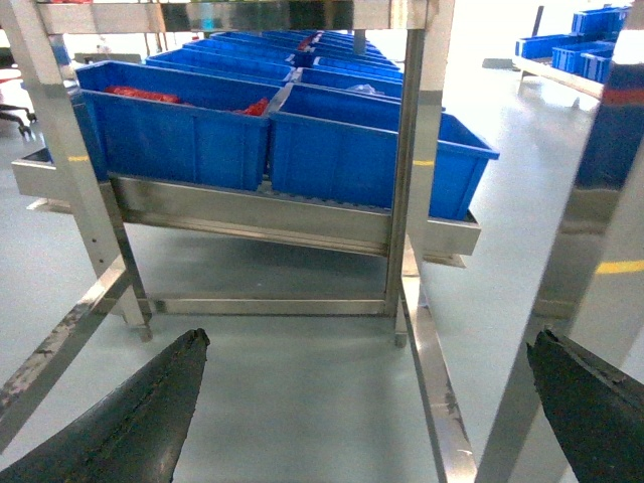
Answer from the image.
Query: closer one? the spot at 91,415 / the spot at 166,184
Result: the spot at 91,415
Query: closer one? the spot at 412,128 / the spot at 330,234
Result: the spot at 412,128
Query: I want to know how far the spot at 431,216 is from the camera. Give it in metres.
Result: 0.903 metres
Query: What is the true 3D distance from the spot at 91,415 to the spot at 166,184? Give it in metres.
Result: 0.820 metres
Query: What's the distance to the spot at 462,148 from the camera position? Give it in metres.
Result: 0.828 metres
